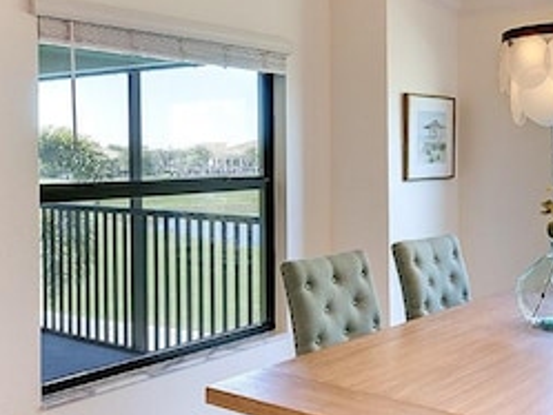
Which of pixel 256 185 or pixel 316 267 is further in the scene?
pixel 256 185

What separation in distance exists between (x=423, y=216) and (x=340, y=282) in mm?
1446

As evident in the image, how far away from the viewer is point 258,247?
382 centimetres

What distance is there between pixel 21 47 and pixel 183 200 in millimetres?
1020

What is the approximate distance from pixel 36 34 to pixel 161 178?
82 centimetres

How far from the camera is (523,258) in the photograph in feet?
13.2

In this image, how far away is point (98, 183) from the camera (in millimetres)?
3087

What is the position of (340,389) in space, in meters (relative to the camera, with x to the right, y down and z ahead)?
(0.17, 0.46, 1.93)

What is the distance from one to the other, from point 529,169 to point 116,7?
231 centimetres

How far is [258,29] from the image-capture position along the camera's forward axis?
11.6 feet

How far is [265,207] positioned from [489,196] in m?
1.32

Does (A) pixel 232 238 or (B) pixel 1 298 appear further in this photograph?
(A) pixel 232 238

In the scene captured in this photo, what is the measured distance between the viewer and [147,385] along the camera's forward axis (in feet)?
10.6

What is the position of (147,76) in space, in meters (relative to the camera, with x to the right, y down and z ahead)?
(-0.52, -0.56, 3.24)

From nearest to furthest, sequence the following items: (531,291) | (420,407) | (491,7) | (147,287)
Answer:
1. (420,407)
2. (531,291)
3. (147,287)
4. (491,7)

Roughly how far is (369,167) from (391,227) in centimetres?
33

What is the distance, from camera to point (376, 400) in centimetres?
182

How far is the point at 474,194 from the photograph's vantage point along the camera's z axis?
4.21 m

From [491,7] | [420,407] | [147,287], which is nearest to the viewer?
[420,407]

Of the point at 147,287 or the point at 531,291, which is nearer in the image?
the point at 531,291

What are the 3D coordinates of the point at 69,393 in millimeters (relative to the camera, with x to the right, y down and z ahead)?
(-724, 675, 2997)

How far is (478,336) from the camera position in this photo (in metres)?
2.38

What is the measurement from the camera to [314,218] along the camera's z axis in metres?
3.93
